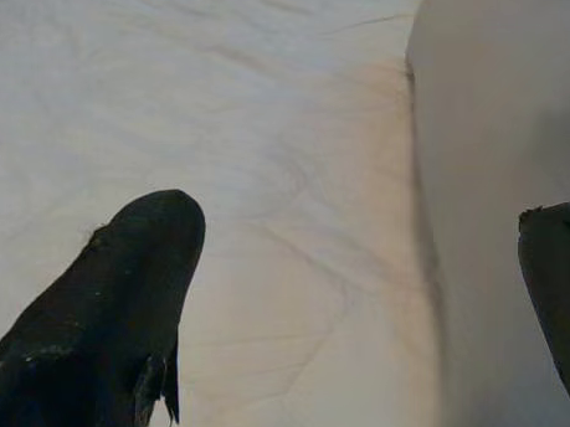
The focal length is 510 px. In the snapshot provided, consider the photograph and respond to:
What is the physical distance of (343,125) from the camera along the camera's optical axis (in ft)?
1.413

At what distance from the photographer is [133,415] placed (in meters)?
0.072

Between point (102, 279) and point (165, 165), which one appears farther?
point (165, 165)

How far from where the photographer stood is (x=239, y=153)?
0.419 metres

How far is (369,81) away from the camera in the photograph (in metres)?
0.474

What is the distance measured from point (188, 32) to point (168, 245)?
0.541 m

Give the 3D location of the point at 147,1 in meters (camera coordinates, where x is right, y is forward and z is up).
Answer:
(-0.175, 0.640, 0.268)

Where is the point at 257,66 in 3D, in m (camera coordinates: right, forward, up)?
(-0.028, 0.510, 0.149)

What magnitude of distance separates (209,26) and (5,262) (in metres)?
0.345

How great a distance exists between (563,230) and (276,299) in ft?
0.800

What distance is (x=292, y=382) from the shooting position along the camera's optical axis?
0.920 ft

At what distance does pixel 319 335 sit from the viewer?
0.298m

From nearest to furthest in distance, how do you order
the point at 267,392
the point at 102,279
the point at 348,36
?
1. the point at 102,279
2. the point at 267,392
3. the point at 348,36

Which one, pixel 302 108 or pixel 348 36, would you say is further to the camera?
pixel 348 36

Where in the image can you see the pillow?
(563, 83)

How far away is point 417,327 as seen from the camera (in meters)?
0.294

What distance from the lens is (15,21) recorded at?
62.9 cm

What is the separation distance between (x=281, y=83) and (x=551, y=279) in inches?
16.61
